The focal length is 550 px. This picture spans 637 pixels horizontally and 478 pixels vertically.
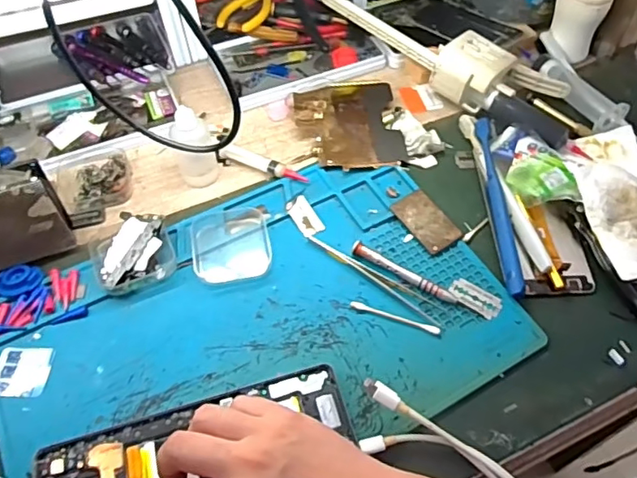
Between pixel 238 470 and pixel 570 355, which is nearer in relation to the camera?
pixel 238 470

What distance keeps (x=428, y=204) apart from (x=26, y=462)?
14.23 inches

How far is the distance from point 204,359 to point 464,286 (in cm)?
21.3

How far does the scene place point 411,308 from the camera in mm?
439

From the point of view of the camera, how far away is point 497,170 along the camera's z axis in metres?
0.50

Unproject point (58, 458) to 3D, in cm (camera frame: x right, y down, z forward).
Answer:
(-17.2, 14.5, 37.6)

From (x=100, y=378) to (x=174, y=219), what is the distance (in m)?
0.15

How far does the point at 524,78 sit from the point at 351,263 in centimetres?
28.0

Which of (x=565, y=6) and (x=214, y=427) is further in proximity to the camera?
(x=565, y=6)

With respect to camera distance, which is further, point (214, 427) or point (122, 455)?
point (122, 455)

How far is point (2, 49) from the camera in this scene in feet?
2.08

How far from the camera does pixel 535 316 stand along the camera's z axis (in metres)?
0.43

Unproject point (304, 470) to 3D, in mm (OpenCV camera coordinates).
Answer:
(-7, 130, 315)

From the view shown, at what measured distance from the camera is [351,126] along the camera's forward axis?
0.54 meters

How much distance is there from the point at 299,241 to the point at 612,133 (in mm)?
321

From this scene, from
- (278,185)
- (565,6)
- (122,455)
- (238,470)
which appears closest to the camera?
(238,470)

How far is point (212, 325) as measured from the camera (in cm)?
43.7

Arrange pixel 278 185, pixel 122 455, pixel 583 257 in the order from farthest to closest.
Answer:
pixel 278 185 > pixel 583 257 > pixel 122 455

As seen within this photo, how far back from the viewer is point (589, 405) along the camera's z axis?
1.294ft

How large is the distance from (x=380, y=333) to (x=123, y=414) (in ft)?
0.64

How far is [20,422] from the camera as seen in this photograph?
0.39 metres

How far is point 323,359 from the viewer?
417 mm

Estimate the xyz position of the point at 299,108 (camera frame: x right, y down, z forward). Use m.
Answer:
(-0.019, -0.133, 0.559)
